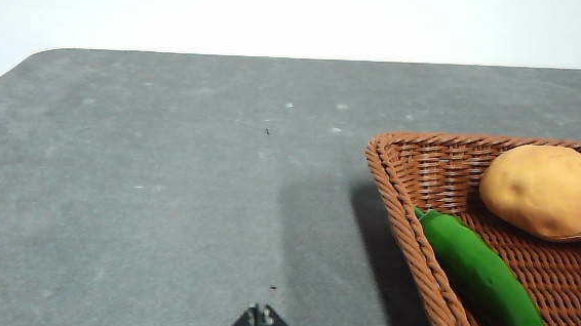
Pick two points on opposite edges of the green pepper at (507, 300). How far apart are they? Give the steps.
Actual size: about 3.1 cm
Edges: (475, 316), (526, 291)
Apparent size = sqrt((526 - 475)^2 + (316 - 291)^2) = 57 px
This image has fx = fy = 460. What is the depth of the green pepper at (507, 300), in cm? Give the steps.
Distance = focal length * actual size / apparent size = 460 * 3.1 / 57 = 25.0 cm
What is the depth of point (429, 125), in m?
0.535
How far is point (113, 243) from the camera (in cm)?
33.5
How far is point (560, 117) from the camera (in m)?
0.575
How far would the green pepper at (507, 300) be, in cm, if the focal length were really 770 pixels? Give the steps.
Distance = focal length * actual size / apparent size = 770 * 3.1 / 57 = 41.9 cm
